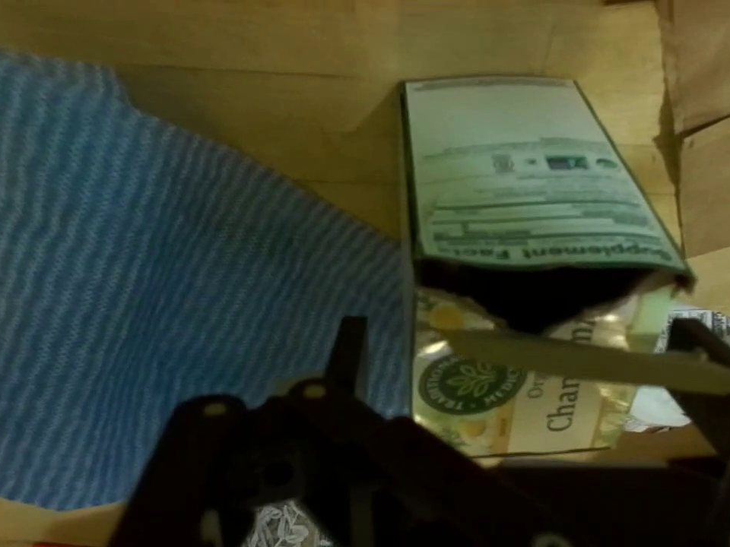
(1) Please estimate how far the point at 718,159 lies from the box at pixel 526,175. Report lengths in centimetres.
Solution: About 14.7cm
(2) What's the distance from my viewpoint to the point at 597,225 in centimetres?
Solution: About 11.5cm
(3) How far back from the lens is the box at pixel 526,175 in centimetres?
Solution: About 13.3cm
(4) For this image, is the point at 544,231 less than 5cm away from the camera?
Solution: No
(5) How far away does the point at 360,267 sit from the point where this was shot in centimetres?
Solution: About 26.3cm
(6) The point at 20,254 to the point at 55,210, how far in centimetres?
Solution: About 2.1cm
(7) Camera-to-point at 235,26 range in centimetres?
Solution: About 20.0cm
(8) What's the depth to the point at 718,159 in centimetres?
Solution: About 22.7cm
